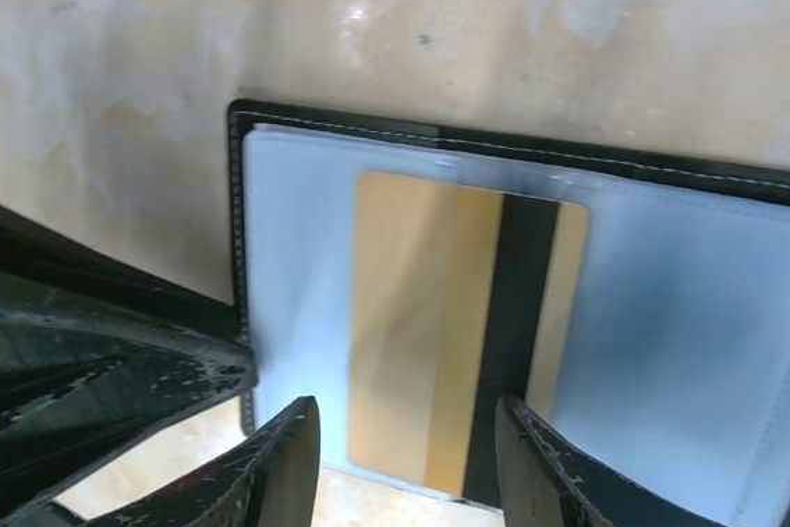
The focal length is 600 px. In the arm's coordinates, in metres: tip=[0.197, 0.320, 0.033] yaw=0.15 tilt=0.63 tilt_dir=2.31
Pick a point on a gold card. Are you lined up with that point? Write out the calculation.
Gold card: at (432, 332)
Where the gripper would land if lowered straight down: (422, 389)
Gap right in the image ~ 0.003 m
Gap up in the image ~ 0.017 m
Image right, in the arm's axes = (cos(yaw), sin(yaw)) = (cos(0.15), sin(0.15)) = (0.989, 0.149)
Image up, in the arm's axes = (-sin(yaw), cos(yaw)) = (-0.149, 0.989)
Move = gap right * image right + gap up * image up = 0.003 * (0.989, 0.149) + 0.017 * (-0.149, 0.989) = (0.000, 0.017) m
Target = tip + move = (0.197, 0.320) + (0.000, 0.017) = (0.197, 0.337) m
Length of the move = sqrt(0.000**2 + 0.017**2) = 0.017 m
Lined up (within 0.02 m)? 0.017 < 0.02, so yes
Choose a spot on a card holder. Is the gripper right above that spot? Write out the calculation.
Card holder: at (725, 332)
Where the gripper would land if lowered straight down: (422, 389)
Gap right in the image ~ 0.068 m
Gap up in the image ~ 0.025 m
Image right, in the arm's axes = (cos(yaw), sin(yaw)) = (cos(0.15), sin(0.15)) = (0.989, 0.149)
Image up, in the arm's axes = (-sin(yaw), cos(yaw)) = (-0.149, 0.989)
Move = gap right * image right + gap up * image up = 0.068 * (0.989, 0.149) + 0.025 * (-0.149, 0.989) = (0.064, 0.035) m
Target = tip + move = (0.197, 0.320) + (0.064, 0.035) = (0.261, 0.355) m
Length of the move = sqrt(0.064**2 + 0.035**2) = 0.073 m
Lined up (within 0.02 m)? 0.073 >= 0.02, so no
